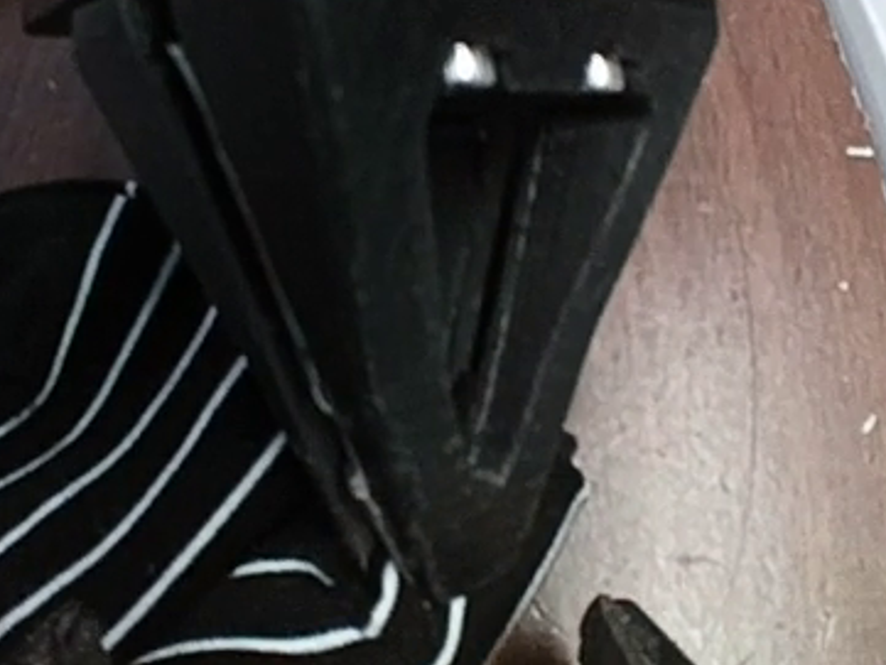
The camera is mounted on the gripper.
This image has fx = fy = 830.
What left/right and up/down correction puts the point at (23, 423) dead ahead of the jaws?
Left by 0.051 m and up by 0.006 m.
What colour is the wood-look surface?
It is reddish-brown.
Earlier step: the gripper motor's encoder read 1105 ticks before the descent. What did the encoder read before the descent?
1105 ticks
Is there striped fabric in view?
Yes, there is.
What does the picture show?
A black gripper is pressed down over a dark fabric item with thin white stripes, lying on a reddish-brown wood-look surface.
